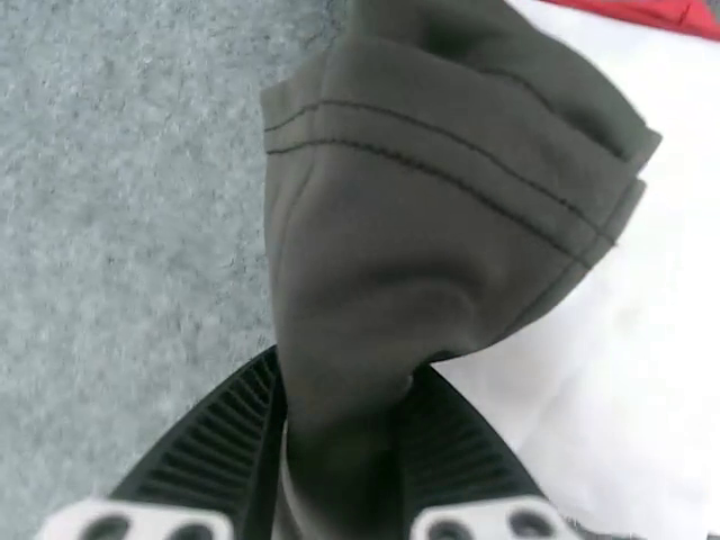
In the depth comparison of pixel (627,503) and pixel (78,458), the closer one is pixel (627,503).
In the depth comparison of pixel (123,180) and pixel (493,483), the closer one is pixel (493,483).
In the depth comparison of pixel (659,465) and pixel (82,366), the closer one is pixel (659,465).
The camera is separated from pixel (684,191) by 6.7 in.
From pixel (78,458) to pixel (82,366) it is 2.3 in.
Going straight from pixel (123,180) to pixel (493,483) covers 10.2 in.
